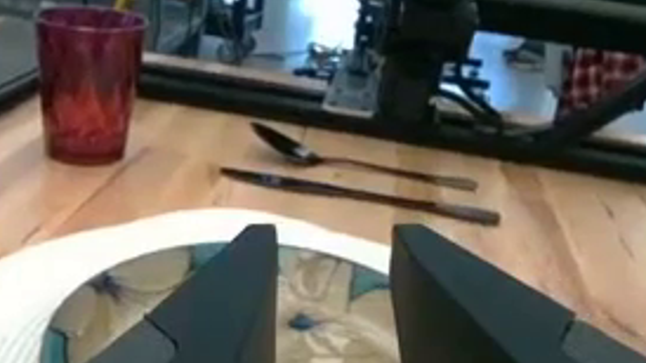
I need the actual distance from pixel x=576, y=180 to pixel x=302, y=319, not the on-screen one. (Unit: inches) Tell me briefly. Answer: About 15.3 inches apart.
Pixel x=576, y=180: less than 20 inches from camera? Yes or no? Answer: No.
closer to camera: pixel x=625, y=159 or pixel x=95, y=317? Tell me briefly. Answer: Pixel x=95, y=317 is nearer the lens.
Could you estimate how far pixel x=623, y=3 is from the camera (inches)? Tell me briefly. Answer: Close to 39.4 inches.
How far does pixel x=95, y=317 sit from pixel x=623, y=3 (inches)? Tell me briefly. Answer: Around 33.6 inches.
